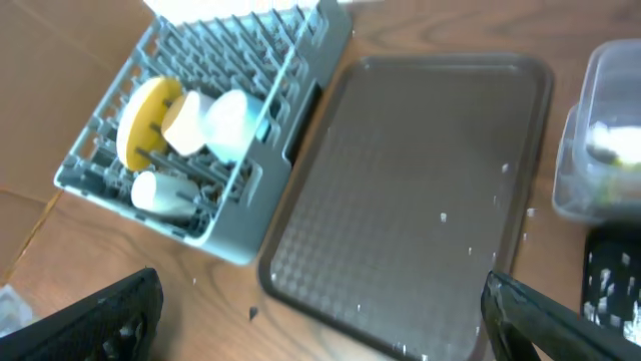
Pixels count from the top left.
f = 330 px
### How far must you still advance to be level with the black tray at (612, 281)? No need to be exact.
0.16 meters

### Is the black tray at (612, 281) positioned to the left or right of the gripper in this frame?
right

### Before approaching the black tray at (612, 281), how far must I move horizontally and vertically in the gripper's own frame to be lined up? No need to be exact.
right: 0.27 meters / down: 0.14 meters

